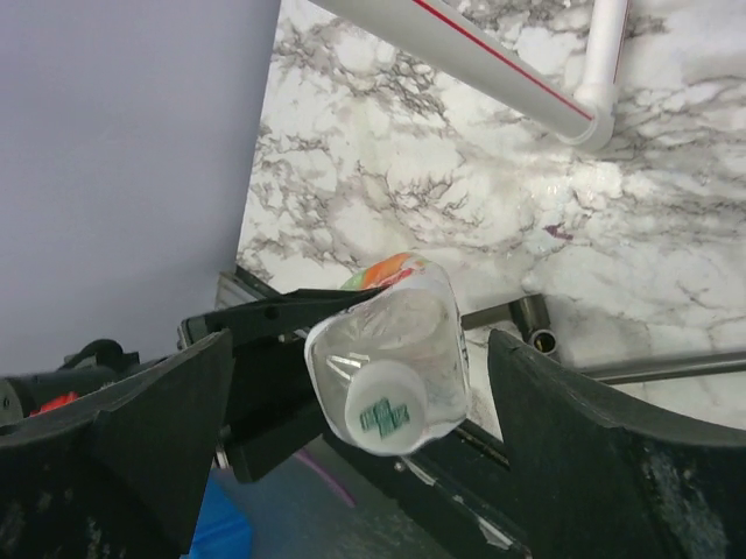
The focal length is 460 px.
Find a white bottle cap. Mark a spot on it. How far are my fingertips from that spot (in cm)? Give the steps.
Where the fingertips would meet: pixel (358, 342), depth ≈ 14.9 cm
White bottle cap: pixel (387, 396), depth ≈ 16.2 cm
Ahead = object depth - fingertip depth = 16.2 - 14.9 = 1.3 cm
Right of the fingertips ≈ 1.0 cm
Down from the fingertips ≈ 2.1 cm
Total distance = sqrt(ahead^2 + right^2 + down^2) = sqrt(1.3^2 + 1.0^2 + 2.1^2) = 2.7 cm
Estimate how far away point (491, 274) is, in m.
0.452
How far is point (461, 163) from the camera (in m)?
0.473
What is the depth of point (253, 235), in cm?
75.3
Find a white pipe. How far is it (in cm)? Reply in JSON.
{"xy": [426, 28], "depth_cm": 18.9}
